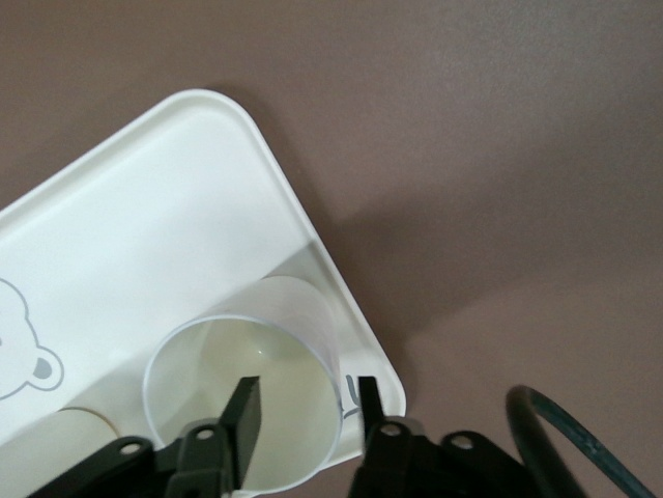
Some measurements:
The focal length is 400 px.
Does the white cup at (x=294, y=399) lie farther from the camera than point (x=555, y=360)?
no
